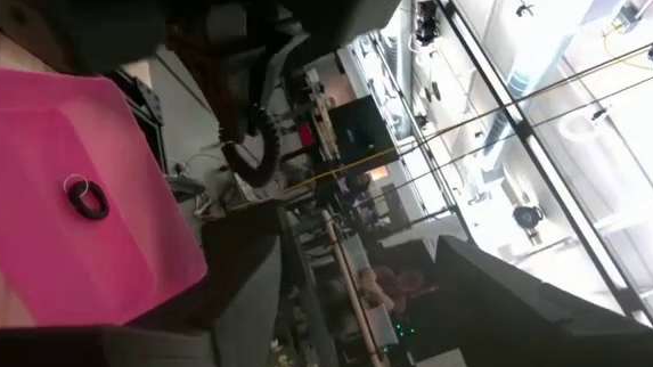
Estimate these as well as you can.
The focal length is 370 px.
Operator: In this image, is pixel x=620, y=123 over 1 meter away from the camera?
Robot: yes
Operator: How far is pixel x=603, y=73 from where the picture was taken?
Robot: 2.80 meters
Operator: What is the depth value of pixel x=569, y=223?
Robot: 2.57 meters
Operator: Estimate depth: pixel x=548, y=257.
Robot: 3.54 meters
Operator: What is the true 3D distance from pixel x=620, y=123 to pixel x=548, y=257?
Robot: 1.39 meters
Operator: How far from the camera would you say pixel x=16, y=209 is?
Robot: 0.27 meters
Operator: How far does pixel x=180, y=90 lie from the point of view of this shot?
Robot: 3.25 meters
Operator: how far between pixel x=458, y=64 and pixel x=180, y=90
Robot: 2.98 meters
